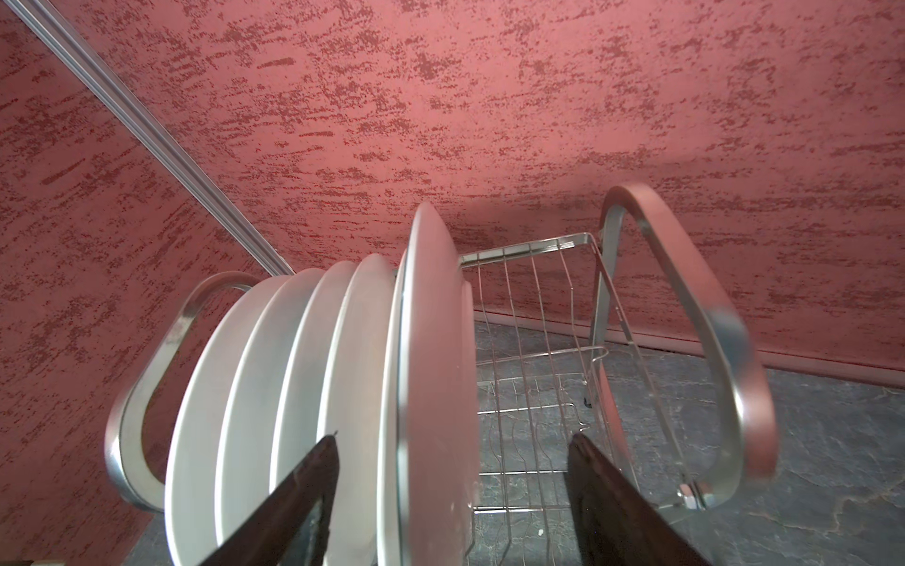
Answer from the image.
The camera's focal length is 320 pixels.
From the hand's current position, the plate at <199, 419> is to the left.
The forward offset of the plate at <199, 419> from the gripper's fingertips along the gripper's axis is 0.032 m.
